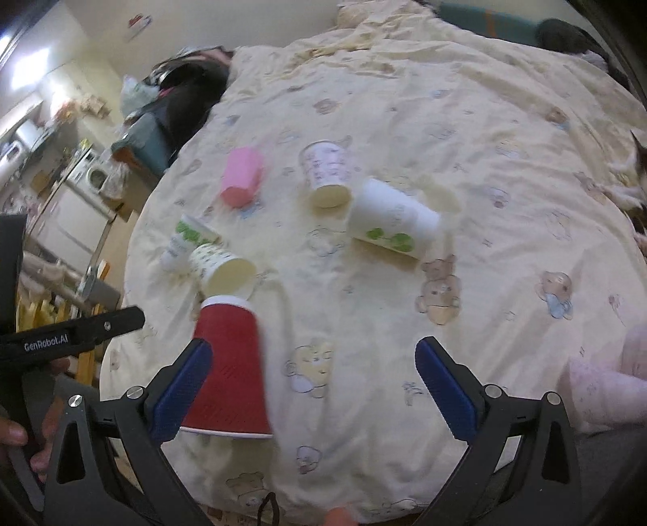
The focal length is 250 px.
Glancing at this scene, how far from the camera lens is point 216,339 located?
0.202 metres

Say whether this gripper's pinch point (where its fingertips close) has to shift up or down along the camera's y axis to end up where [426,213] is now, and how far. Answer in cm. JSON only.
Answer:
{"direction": "up", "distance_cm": 9.1}

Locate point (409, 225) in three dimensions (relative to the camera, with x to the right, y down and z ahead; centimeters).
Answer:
(9.0, -4.0, 22.0)

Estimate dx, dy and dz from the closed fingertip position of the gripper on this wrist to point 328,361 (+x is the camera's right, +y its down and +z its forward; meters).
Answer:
(0.013, 0.050, 0.095)

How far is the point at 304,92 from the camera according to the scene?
1.829ft

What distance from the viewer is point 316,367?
0.223 meters

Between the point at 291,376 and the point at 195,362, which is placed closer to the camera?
the point at 195,362

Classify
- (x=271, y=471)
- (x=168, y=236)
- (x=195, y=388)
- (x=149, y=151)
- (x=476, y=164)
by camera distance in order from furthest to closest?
(x=149, y=151), (x=168, y=236), (x=476, y=164), (x=271, y=471), (x=195, y=388)

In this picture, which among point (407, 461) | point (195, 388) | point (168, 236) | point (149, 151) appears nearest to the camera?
point (195, 388)

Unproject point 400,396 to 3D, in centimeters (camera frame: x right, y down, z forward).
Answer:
(7.4, 10.8, 18.2)

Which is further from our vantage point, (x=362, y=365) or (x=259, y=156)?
(x=259, y=156)

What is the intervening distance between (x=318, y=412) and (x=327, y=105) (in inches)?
21.84

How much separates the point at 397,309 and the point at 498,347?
0.107 metres

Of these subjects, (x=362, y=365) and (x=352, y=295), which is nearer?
(x=362, y=365)

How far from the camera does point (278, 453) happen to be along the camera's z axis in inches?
7.26

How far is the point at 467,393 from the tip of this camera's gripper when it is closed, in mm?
83

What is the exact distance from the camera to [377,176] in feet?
1.046

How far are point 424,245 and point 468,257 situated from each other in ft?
0.179

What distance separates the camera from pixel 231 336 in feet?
0.690

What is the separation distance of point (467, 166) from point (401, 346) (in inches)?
9.92

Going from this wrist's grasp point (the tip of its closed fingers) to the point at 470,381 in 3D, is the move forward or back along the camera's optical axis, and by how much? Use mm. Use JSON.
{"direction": "back", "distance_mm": 59}

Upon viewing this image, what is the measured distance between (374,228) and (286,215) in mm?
150

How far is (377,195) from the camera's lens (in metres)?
0.227

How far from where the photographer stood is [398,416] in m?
0.173

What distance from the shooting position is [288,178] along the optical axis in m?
0.385

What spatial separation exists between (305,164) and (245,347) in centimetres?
23.6

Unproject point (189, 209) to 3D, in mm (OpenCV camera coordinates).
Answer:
(-239, -115, 432)
